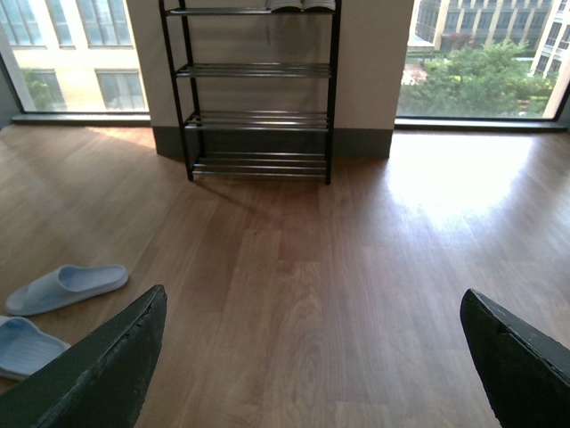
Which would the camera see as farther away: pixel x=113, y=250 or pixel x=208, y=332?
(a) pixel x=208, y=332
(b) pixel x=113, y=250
b
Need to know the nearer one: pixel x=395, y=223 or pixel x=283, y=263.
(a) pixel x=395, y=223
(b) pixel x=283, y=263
b
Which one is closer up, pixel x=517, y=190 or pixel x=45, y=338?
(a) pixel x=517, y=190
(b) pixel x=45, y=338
b
